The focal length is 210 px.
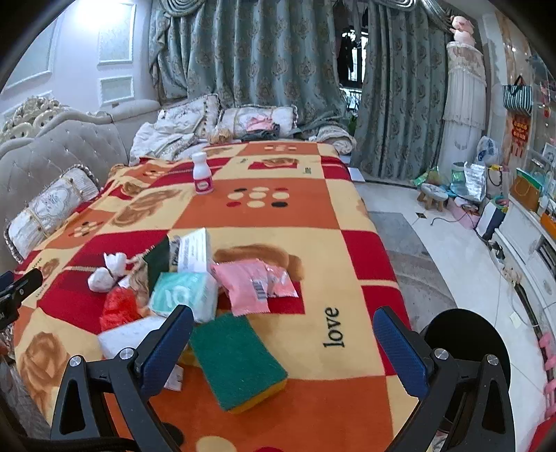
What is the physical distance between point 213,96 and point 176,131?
1.600ft

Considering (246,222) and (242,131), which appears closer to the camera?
(246,222)

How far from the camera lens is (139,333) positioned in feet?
0.542

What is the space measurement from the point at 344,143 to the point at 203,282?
1.298 metres

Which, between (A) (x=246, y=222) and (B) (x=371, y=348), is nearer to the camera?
(B) (x=371, y=348)

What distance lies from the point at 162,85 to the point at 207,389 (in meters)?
2.600

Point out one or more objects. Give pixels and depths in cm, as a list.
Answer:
- teal tissue pack (184,296): 20.7 cm
- patterned blanket (348,209): 45.7 cm
- white box (195,250): 28.8 cm
- green-and-yellow sponge (240,362): 17.6 cm

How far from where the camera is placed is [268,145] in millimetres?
971

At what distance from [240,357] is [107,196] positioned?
3.047 ft

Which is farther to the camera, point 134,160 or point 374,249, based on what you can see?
point 134,160

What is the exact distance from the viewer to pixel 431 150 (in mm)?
1761

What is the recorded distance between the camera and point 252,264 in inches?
10.57

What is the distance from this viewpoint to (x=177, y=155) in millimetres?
1387

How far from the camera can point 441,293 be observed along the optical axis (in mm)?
850

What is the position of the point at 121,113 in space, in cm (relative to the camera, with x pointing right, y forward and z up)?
(-132.0, 115.7, 111.3)

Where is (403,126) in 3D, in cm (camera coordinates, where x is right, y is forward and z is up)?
(125.7, 165.3, 121.9)

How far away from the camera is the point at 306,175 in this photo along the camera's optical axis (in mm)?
622

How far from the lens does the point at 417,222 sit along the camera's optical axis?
135.3 centimetres
